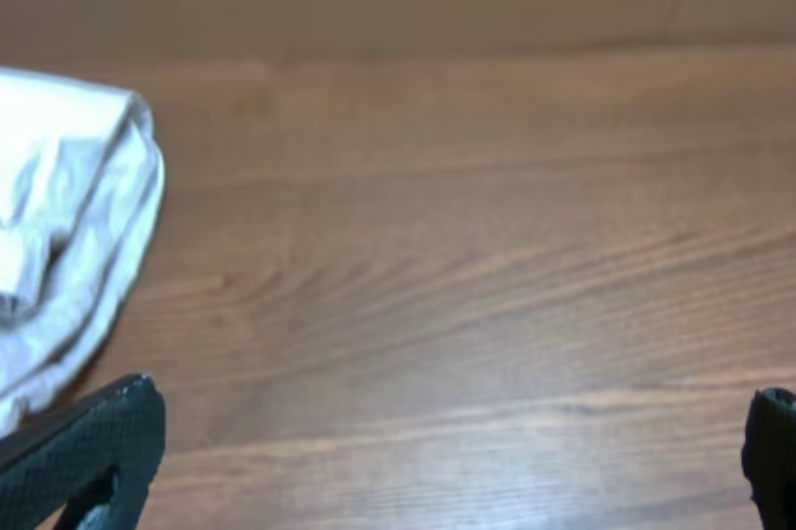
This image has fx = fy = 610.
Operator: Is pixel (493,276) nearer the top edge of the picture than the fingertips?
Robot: Yes.
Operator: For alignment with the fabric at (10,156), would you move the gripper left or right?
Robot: That's left.
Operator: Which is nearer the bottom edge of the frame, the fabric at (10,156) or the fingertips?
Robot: The fingertips are nearer the bottom of the frame than the fabric at (10,156).
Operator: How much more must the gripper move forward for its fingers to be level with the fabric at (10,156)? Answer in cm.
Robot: About 27.1 centimeters.
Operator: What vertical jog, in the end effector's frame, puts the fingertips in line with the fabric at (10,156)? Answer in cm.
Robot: The gripper should go 7.0 centimeters down.
